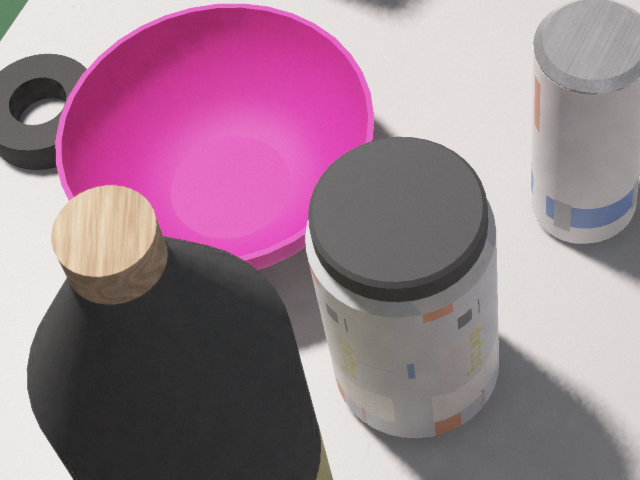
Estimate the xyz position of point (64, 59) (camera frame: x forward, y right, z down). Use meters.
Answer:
(0.837, -0.142, -0.100)

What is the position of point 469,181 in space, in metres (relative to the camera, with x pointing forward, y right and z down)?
(0.616, 0.061, -0.024)

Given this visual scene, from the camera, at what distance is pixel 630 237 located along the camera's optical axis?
0.761 m

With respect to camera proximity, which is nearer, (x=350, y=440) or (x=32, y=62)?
(x=350, y=440)

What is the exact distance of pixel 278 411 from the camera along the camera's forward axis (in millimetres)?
476

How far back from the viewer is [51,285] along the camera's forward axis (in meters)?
0.784

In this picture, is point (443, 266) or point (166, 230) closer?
point (443, 266)

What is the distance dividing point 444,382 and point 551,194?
0.399 ft

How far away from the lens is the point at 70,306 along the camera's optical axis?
0.445 metres

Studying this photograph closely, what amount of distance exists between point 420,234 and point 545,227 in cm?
17.3

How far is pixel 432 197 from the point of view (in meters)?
0.614

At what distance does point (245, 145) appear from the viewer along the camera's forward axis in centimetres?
81.2

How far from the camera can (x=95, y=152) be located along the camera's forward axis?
78.7 centimetres

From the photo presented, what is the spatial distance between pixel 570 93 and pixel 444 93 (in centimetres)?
17.1

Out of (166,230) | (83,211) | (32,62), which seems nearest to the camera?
(83,211)

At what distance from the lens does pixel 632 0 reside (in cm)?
83.9

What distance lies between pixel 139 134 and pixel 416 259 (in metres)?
0.257

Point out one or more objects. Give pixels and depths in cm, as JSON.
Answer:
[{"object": "can", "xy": [586, 120], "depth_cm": 66.8}, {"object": "jar", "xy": [406, 284], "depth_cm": 59.5}]
